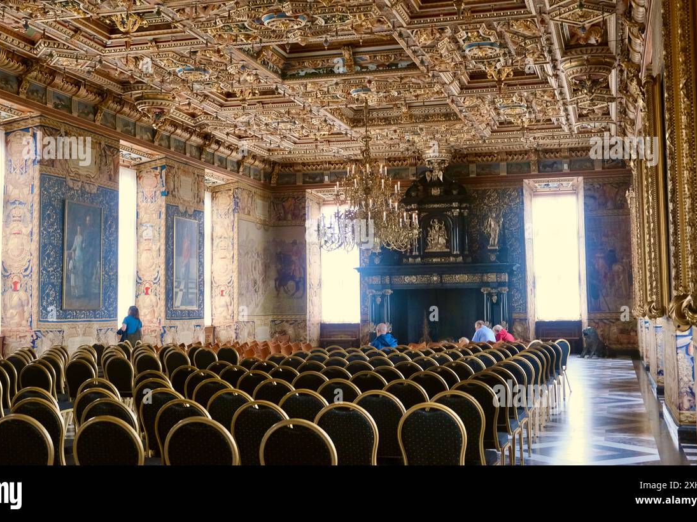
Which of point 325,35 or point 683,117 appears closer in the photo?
point 683,117

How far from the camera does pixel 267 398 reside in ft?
21.8

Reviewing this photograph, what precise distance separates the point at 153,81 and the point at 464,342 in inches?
323

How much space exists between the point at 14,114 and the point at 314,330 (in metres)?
13.1

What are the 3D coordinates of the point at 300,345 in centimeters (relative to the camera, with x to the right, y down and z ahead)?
(-108, 188, 1613)

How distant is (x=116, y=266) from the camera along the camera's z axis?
16232 millimetres

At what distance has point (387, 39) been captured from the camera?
13.4 meters

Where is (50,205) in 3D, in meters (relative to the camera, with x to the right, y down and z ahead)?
(-5.87, -1.10, 14.25)

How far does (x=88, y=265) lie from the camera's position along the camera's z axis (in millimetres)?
15197

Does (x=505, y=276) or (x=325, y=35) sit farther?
(x=505, y=276)

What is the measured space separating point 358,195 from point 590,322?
34.0ft

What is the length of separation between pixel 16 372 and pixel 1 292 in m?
6.37

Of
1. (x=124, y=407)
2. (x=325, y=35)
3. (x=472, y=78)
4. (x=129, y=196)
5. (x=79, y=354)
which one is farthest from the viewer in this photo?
(x=129, y=196)

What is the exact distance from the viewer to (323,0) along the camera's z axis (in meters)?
10.7

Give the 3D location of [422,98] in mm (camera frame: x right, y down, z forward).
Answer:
(1683, -3701, 16585)

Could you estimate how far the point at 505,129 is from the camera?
19853 millimetres

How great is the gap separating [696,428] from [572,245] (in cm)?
1570

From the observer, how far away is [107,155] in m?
15.9

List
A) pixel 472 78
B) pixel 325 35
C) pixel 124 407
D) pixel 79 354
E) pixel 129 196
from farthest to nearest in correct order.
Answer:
pixel 129 196, pixel 472 78, pixel 325 35, pixel 79 354, pixel 124 407

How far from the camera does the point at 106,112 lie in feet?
52.3

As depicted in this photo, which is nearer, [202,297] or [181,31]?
[181,31]

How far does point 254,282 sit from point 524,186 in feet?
29.5

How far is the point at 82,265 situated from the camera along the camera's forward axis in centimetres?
1504
